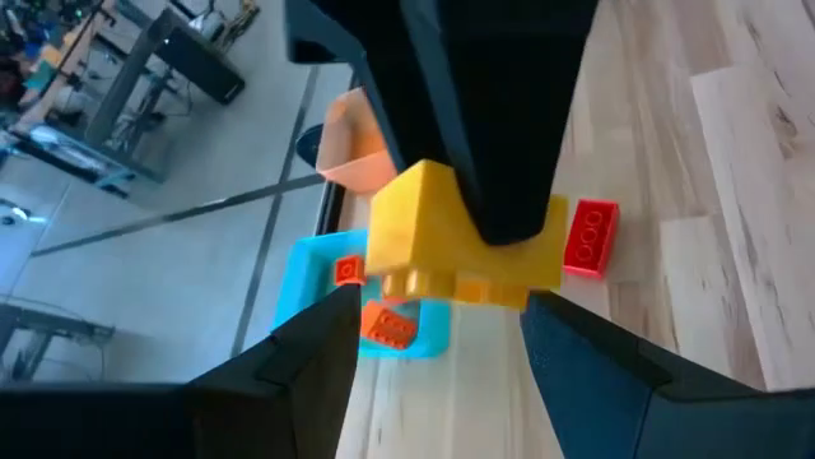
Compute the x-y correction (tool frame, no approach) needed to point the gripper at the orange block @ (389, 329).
left: 3.1 cm, down: 16.0 cm
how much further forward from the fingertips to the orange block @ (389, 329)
23.5 cm
